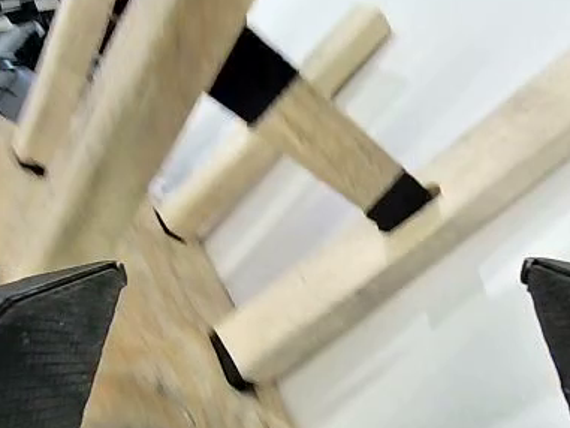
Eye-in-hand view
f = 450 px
Seen from the camera, the point at (45,313) lies at a depth of 7.6 cm.
For the point at (337,66) versus the point at (555,277), closer to the camera is the point at (555,277).
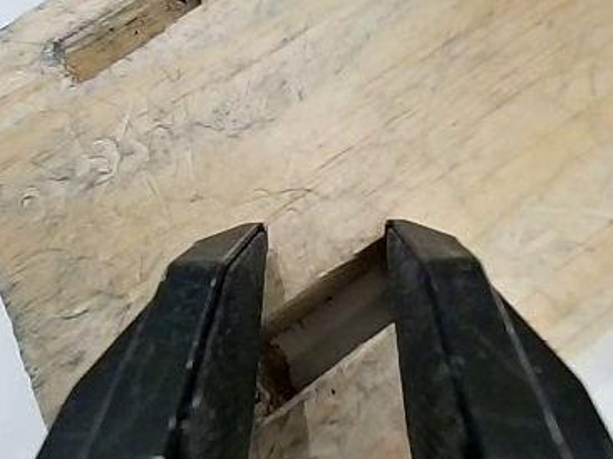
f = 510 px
Seen from the camera, the point at (290,128) lies at a depth of 11.7 cm.
For the point at (488,330) versus the point at (342,391), closer to the camera is the point at (488,330).
